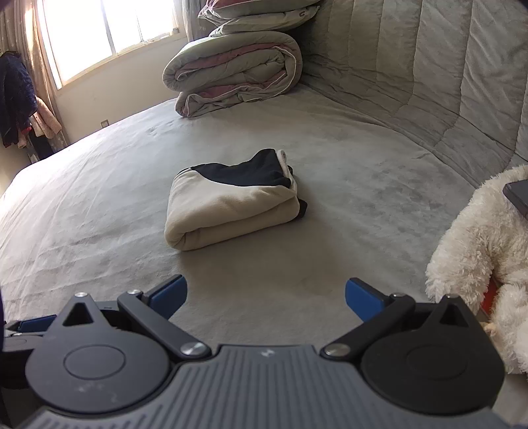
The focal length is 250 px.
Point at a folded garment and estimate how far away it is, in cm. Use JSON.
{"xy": [230, 205], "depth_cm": 30.5}
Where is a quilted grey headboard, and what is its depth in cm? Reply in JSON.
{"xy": [445, 76], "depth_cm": 32.3}
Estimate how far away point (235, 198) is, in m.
0.306
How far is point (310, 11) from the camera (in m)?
0.677
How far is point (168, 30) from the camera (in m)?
1.738
